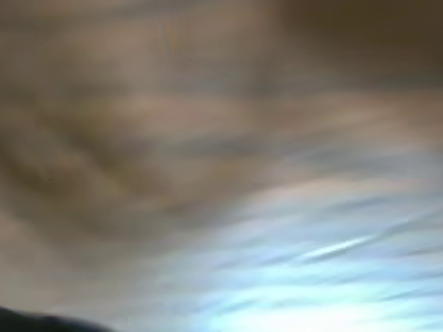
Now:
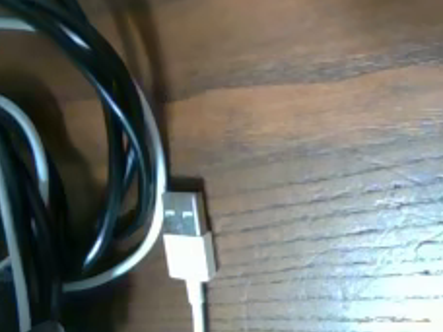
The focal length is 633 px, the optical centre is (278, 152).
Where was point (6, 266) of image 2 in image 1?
moved
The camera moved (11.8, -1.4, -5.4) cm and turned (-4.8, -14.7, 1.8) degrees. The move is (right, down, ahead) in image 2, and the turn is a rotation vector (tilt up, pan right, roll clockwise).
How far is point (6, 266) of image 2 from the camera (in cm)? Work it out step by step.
Same point in image 1: it moved, so can't triangulate
Depth by eye ≈ 20.0 cm
